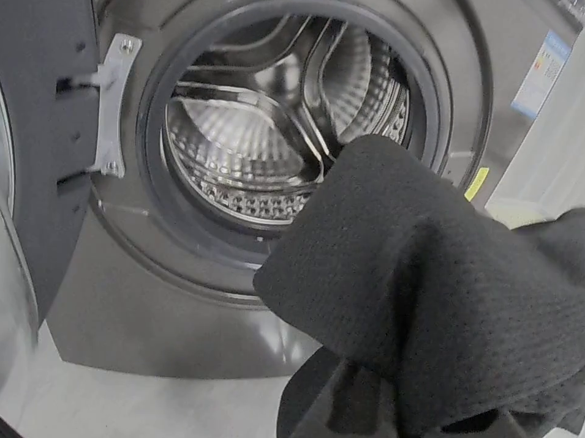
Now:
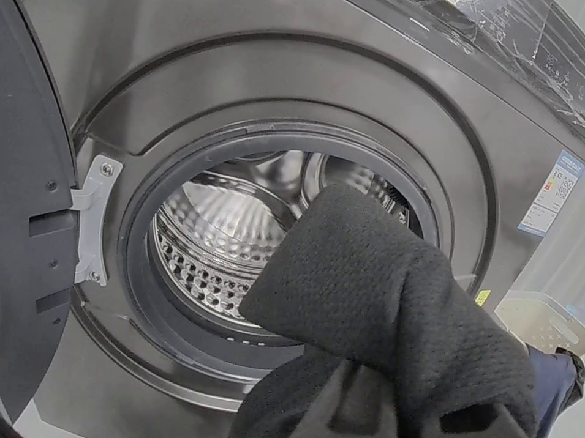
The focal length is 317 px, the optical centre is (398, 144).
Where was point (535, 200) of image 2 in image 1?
[525, 78]
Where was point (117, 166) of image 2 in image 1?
[137, 43]
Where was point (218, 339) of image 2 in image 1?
[234, 234]
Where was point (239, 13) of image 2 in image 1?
out of view
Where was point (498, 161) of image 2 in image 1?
[491, 34]
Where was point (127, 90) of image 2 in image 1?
out of view
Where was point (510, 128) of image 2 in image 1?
[501, 2]
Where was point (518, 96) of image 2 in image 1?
out of view
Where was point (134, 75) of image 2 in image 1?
out of view
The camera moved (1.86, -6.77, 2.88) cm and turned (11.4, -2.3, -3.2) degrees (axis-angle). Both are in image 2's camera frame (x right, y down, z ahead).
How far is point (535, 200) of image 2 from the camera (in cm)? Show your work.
In image 1: (525, 78)
Lens distortion: too large to triangulate
Depth ≈ 36.7 cm
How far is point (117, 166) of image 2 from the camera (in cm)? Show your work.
In image 1: (137, 43)
Lens distortion: too large to triangulate
Depth ≈ 20.0 cm
